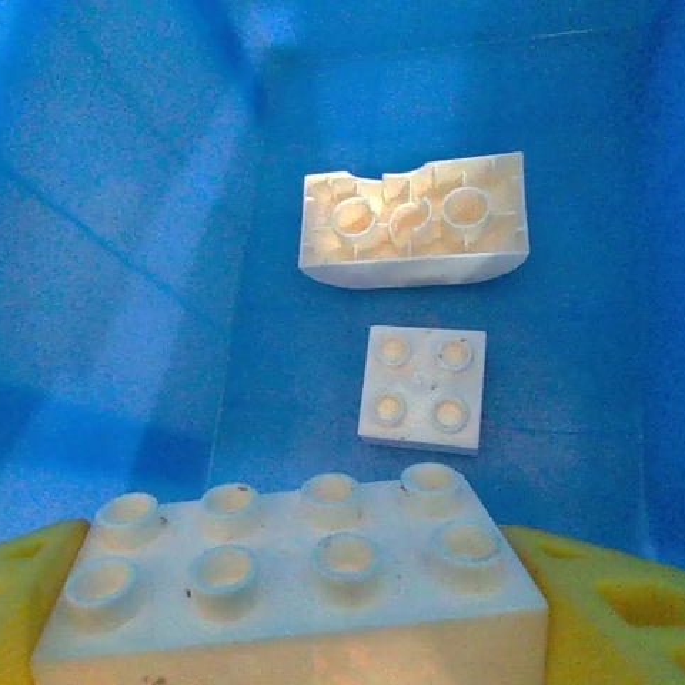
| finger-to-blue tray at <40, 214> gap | 8.2 centimetres |
